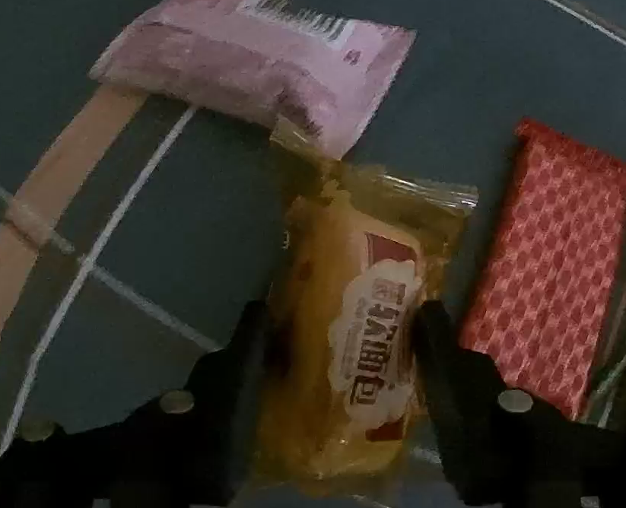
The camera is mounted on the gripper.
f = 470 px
Query: What's the depth of the red packet in this frame? I need it in mm.
Result: Roughly 154 mm
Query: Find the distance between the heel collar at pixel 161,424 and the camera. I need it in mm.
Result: No heel collar in view, so I can't say.
Query: Point to the pink packet.
Result: 258,60
Query: Depth estimate for the spot at 354,243, please. I need it in mm.
Result: Roughly 111 mm
Query: Work out how much farther the spot at 583,7 lies from the camera than the spot at 191,64 does. I need it in mm.
Result: Roughly 48 mm
Query: Locate the yellow bread packet and estimate the distance from the camera (mm).
Result: 363,280, 109 mm
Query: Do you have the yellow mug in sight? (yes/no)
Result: No
